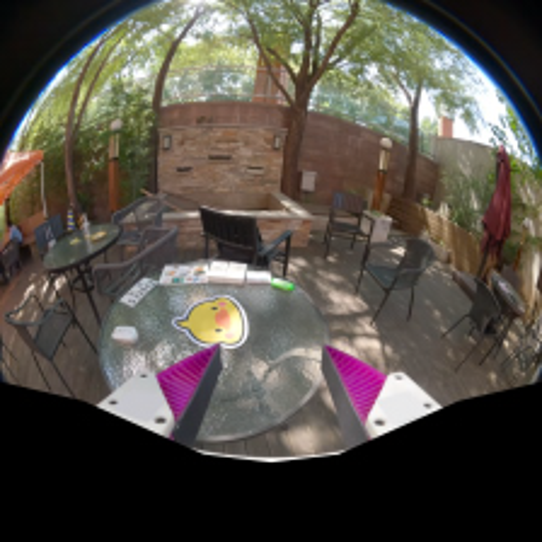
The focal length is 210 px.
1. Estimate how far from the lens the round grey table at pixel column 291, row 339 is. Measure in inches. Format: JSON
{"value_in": 24.6}
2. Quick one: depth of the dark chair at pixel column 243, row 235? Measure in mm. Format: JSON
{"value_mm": 1342}
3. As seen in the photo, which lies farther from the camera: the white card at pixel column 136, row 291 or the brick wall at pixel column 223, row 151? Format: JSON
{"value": "brick wall"}
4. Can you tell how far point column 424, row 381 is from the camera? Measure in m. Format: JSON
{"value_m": 1.151}
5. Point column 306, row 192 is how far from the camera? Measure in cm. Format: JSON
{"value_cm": 463.6}
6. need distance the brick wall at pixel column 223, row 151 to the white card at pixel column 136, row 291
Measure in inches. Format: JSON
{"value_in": 150.5}
